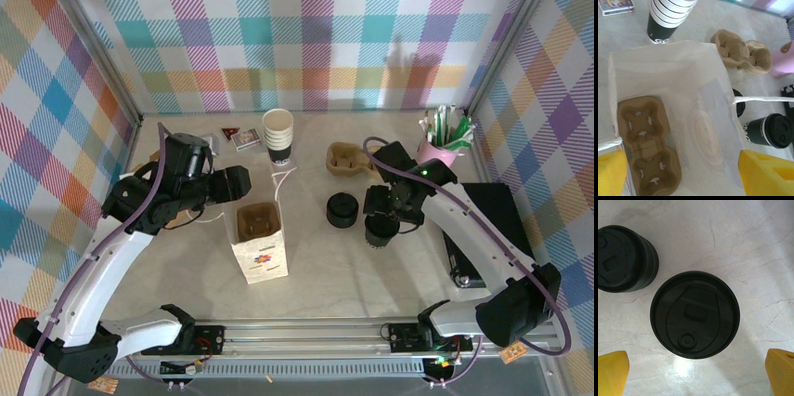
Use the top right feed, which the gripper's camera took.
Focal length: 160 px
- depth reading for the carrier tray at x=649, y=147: 33.8 cm
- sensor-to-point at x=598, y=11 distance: 39.2 cm
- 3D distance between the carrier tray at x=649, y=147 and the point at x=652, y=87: 13.3 cm
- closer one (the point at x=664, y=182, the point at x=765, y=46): The point at x=664, y=182
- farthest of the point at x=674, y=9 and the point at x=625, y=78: The point at x=674, y=9
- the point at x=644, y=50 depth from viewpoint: 15.2 cm
